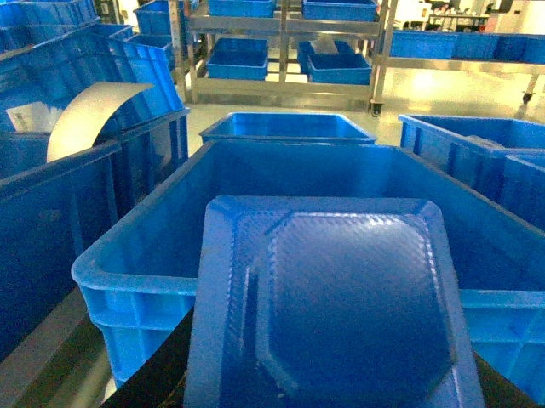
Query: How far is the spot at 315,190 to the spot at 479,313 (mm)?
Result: 426 millimetres.
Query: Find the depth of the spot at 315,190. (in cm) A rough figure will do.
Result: 60 centimetres.
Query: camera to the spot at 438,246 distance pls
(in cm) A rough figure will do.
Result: 7 centimetres.
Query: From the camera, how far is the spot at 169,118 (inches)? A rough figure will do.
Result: 31 inches.
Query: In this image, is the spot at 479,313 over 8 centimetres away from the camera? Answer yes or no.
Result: Yes.
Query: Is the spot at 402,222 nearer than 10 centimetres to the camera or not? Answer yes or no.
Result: Yes.
